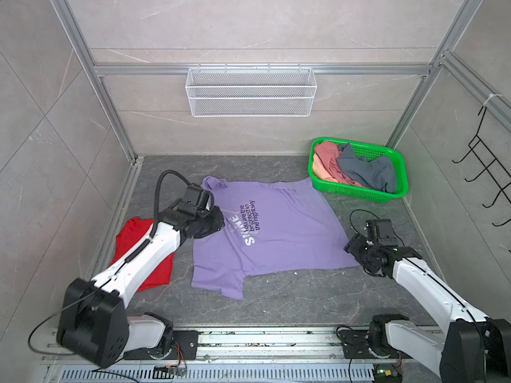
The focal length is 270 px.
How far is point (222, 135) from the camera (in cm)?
118.1
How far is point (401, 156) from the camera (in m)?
1.115
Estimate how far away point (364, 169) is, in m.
1.068
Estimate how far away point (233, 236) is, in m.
0.965
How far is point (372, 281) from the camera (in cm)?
86.9
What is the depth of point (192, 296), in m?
0.838
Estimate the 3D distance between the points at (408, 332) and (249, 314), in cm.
41.9
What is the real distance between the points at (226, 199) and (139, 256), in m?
0.603
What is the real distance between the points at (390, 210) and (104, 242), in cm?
111.6
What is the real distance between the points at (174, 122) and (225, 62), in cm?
34.2
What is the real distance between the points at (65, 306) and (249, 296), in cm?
54.0
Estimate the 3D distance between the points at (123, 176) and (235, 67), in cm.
72.0
